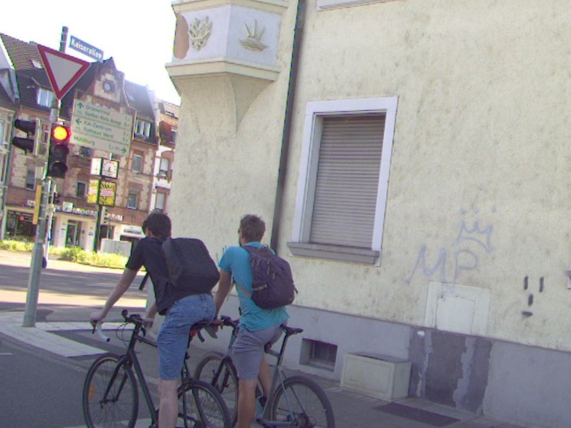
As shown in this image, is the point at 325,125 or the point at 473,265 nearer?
the point at 473,265

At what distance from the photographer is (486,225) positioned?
713 cm

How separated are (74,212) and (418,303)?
194 feet

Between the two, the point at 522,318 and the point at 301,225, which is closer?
the point at 522,318

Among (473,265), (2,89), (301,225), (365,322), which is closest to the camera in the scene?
(473,265)

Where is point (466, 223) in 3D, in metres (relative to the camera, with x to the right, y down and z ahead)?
(2.12, 0.09, 7.29)

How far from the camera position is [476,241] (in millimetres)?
7163

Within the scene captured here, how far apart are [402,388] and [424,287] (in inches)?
46.7

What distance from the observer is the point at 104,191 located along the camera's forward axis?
36.2 metres

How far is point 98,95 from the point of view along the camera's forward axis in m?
66.3

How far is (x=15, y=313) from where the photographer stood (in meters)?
12.8

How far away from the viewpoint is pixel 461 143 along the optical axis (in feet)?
24.5

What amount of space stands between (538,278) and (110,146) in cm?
790

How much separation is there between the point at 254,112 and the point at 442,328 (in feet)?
14.5

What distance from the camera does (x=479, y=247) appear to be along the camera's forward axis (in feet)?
23.4

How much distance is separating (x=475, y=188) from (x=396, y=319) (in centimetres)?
184

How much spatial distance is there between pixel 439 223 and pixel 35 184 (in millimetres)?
60179

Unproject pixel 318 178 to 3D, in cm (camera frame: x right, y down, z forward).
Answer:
(49, -48, 912)

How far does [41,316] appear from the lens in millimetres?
12586

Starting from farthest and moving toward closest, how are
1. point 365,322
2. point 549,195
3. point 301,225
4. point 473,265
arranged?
point 301,225, point 365,322, point 473,265, point 549,195

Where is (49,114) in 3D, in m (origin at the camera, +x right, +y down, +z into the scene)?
(-20.09, -8.11, 63.13)

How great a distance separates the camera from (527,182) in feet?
22.4

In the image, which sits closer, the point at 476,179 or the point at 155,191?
the point at 476,179
